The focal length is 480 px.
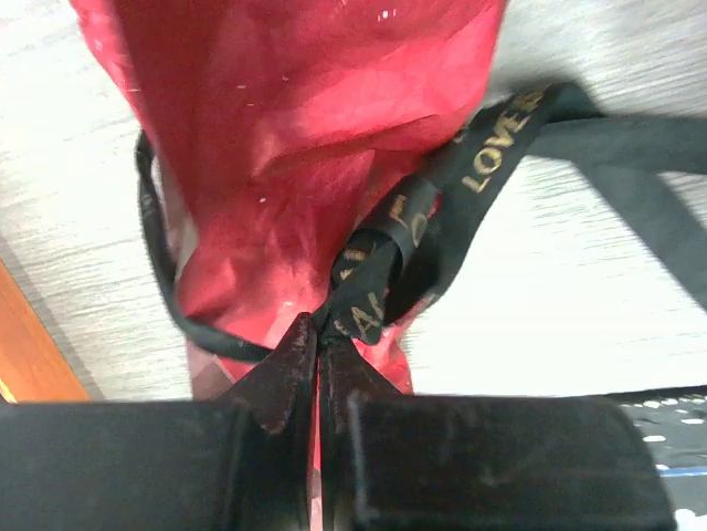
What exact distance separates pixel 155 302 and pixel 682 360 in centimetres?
31.8

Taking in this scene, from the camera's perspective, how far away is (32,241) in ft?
0.957

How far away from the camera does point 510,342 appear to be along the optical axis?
0.287 metres

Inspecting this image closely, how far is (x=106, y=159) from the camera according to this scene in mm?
260

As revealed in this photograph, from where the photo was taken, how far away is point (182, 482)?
0.097 ft

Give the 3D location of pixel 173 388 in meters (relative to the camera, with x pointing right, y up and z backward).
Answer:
(-0.132, -0.090, -0.340)

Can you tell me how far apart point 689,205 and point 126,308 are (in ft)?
1.071

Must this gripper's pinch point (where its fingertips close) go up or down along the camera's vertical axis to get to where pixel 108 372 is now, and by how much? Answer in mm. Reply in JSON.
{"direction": "down", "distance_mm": 60}

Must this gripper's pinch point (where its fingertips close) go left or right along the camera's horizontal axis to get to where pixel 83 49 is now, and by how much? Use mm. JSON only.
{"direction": "left", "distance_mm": 125}

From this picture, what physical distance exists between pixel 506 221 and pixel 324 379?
18.4 centimetres

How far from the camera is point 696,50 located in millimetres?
208

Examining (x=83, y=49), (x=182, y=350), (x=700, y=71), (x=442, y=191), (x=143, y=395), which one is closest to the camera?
(x=442, y=191)

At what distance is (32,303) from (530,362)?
332 mm

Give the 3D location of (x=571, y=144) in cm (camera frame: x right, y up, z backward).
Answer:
(10.1, 5.6, -22.9)

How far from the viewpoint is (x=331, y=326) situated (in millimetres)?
125

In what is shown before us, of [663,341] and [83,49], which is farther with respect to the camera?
[663,341]

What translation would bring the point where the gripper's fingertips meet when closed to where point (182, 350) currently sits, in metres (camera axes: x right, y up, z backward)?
(-0.106, -0.039, -0.172)

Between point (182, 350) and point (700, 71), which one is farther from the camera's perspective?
point (182, 350)

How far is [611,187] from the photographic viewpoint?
9.37 inches

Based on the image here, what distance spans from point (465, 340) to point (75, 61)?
26.3cm

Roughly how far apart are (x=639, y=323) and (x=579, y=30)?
0.159 m

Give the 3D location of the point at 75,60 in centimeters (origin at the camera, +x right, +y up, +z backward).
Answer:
(-14.3, 10.5, -23.5)

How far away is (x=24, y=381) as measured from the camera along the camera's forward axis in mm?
301

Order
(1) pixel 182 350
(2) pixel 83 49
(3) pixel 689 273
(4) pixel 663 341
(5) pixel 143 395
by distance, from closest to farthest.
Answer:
1. (2) pixel 83 49
2. (3) pixel 689 273
3. (4) pixel 663 341
4. (1) pixel 182 350
5. (5) pixel 143 395

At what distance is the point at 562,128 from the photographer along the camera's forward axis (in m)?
0.226

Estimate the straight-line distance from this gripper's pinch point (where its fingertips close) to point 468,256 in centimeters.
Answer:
14.0

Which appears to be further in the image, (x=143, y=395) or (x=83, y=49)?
(x=143, y=395)
